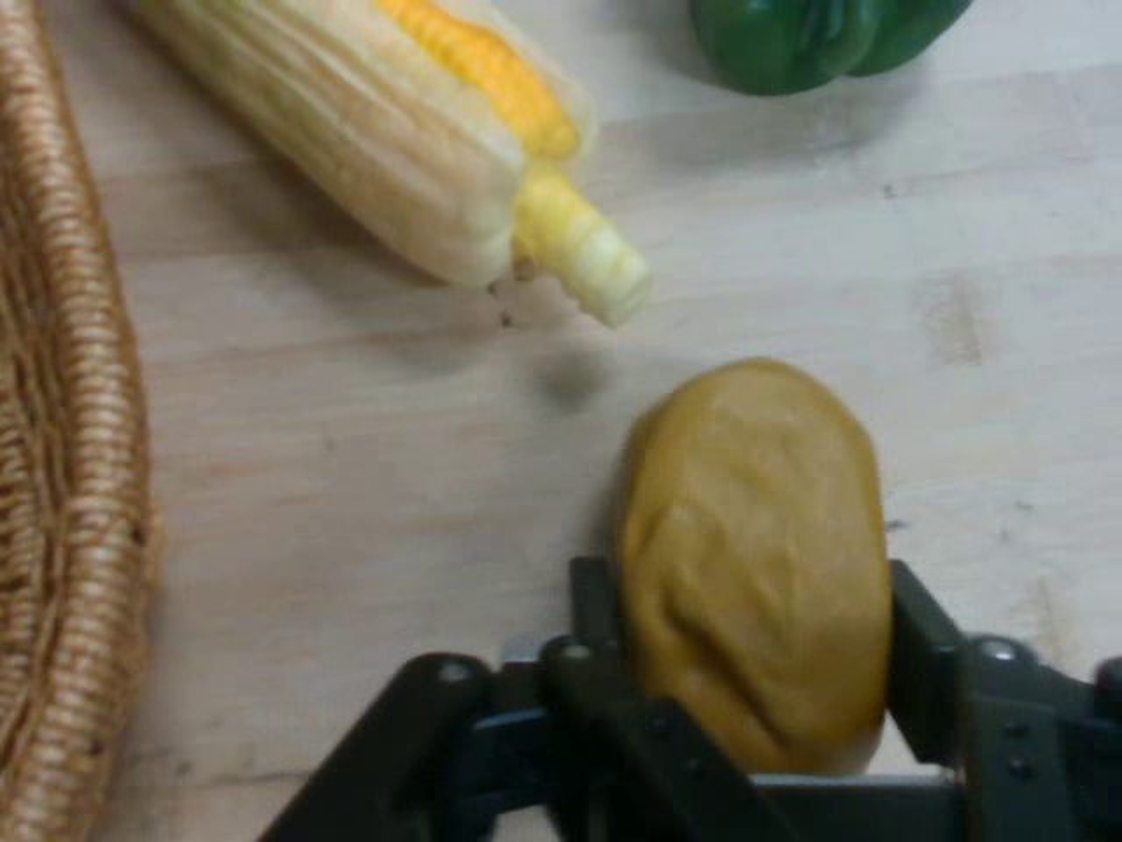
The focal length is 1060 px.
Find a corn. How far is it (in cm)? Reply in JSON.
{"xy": [393, 123], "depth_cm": 20.6}
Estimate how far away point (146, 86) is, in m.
0.264
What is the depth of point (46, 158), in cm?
17.5
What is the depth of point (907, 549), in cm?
22.9
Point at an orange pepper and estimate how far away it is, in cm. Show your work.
Location: (756, 558)
Edge pixels: (622, 582), (885, 558)
Size in pixels = √((885 − 622)² + (582 − 558)²) = 264 px
True size ≈ 4.2 cm
Distance = focal length × true size ÷ size in pixels = 1060 × 4.2 ÷ 264 = 16.9 cm
